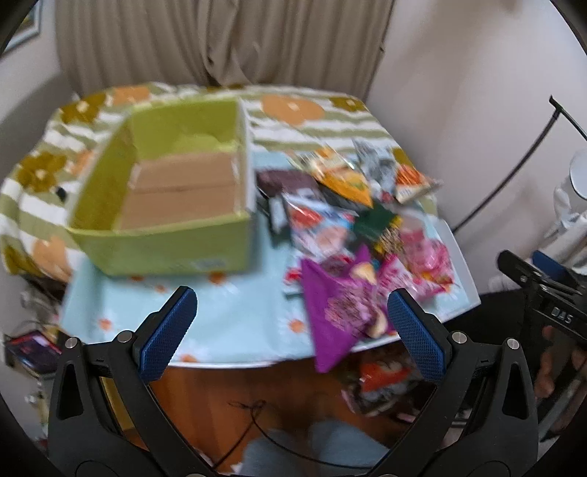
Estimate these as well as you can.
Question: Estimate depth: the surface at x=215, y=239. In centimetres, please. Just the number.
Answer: 24.5

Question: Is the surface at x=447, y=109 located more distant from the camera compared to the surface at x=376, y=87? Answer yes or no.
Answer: no

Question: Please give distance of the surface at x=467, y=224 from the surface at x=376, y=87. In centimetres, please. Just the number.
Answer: 111.2

